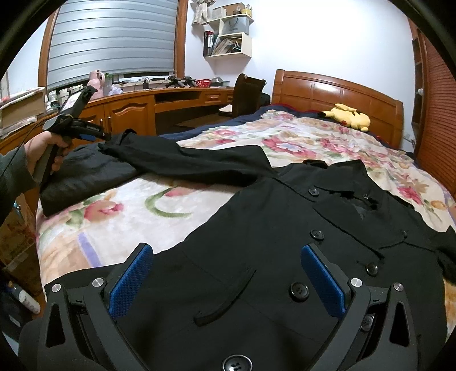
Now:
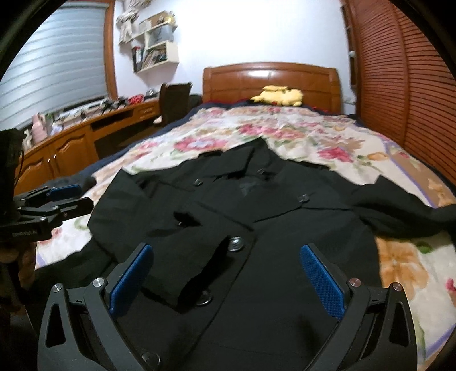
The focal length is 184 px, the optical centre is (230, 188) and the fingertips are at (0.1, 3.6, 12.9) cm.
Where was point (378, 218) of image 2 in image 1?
[447, 262]
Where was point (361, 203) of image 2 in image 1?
[440, 248]
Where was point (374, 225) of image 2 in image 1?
[444, 267]
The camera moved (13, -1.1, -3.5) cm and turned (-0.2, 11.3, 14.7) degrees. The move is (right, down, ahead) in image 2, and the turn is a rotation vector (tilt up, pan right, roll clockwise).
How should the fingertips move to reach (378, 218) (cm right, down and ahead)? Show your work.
Match in image 1: (447, 262)
Lens distortion: too large to triangulate
Depth ≈ 19.0 cm
Right of the camera ≈ 20.5 cm
Down from the camera ≈ 4.2 cm
From the fingertips = (right, down, depth) - fingertips = (20.5, 4.2, 19.0) - (0.1, 3.6, 12.9) = (20.4, 0.6, 6.1) cm
If I closed now, would that point be between the fingertips? no
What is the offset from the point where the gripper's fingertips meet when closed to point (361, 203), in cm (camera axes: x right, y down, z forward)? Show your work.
Match in image 1: (440, 248)
Lens distortion: too large to triangulate
Depth ≈ 21.8 cm
Right of the camera ≈ 19.3 cm
Down from the camera ≈ 2.3 cm
From the fingertips = (right, down, depth) - fingertips = (19.3, 2.3, 21.8) - (0.1, 3.6, 12.9) = (19.2, -1.3, 8.9) cm
If I closed now, would that point be between the fingertips? no
